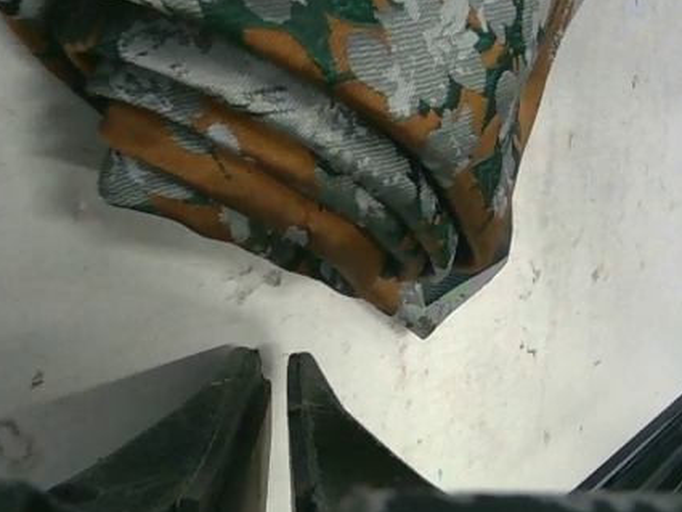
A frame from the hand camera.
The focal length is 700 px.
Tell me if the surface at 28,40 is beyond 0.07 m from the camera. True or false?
true
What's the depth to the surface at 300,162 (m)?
0.092 m
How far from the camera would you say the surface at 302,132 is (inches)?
3.5 in
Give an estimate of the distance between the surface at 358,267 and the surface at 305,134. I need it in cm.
2.8 cm
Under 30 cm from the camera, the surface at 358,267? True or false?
true
